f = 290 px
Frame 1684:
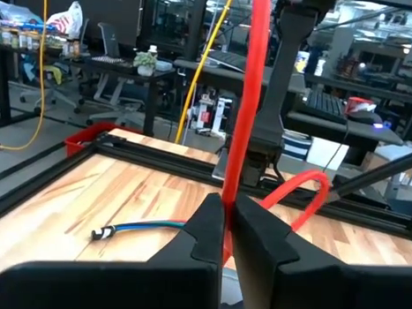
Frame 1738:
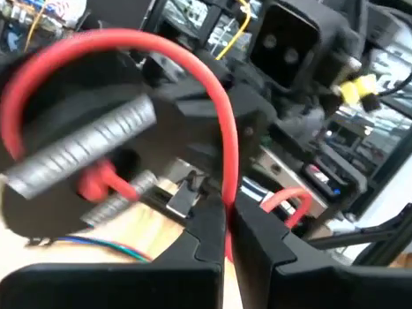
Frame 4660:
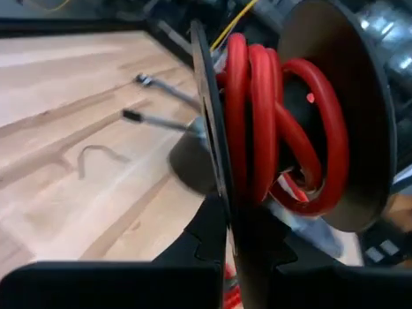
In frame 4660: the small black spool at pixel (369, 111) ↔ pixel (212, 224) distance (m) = 0.06
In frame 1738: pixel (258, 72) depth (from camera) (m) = 0.20
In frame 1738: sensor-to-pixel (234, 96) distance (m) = 0.17
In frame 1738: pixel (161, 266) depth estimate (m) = 0.03
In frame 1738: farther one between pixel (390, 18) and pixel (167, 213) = pixel (167, 213)
